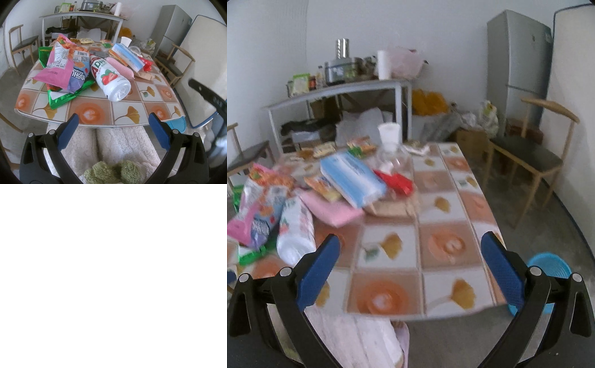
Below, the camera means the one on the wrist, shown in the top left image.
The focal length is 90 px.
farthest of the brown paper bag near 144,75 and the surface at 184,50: the surface at 184,50
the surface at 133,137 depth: 18.4 cm
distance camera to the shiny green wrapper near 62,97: 17.0 cm
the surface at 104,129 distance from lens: 20.1 cm
